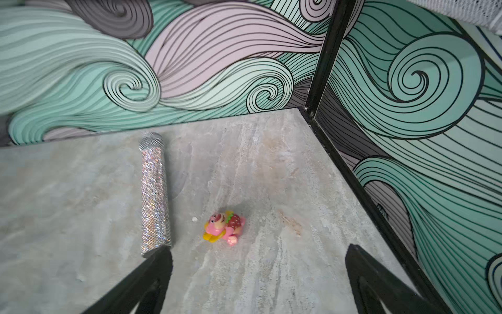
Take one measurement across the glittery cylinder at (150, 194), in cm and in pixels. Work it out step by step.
Real size ≈ 3.9 cm
Opposite edges: (142, 195), (166, 194)
Size in pixels = √((166 − 142)² + (195 − 194)²) = 24 px
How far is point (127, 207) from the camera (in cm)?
31.4
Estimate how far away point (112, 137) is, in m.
0.414
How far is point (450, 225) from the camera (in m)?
0.285
